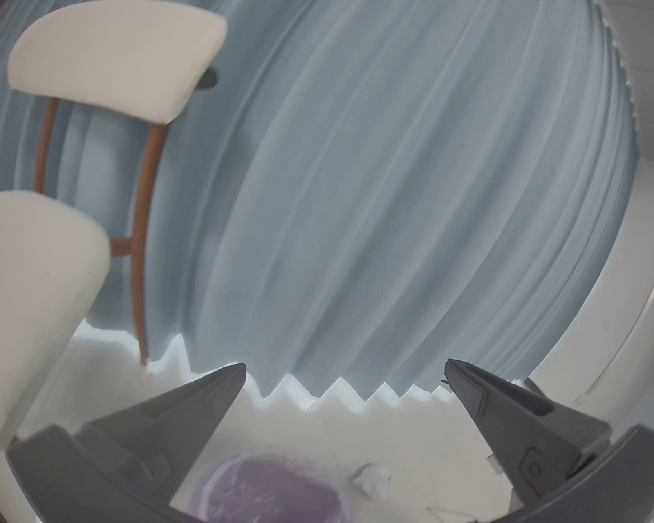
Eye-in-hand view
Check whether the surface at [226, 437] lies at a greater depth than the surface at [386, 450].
no
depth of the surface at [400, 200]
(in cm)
46.5cm
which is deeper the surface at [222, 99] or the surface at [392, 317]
the surface at [392, 317]
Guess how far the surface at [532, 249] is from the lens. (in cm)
56.9cm
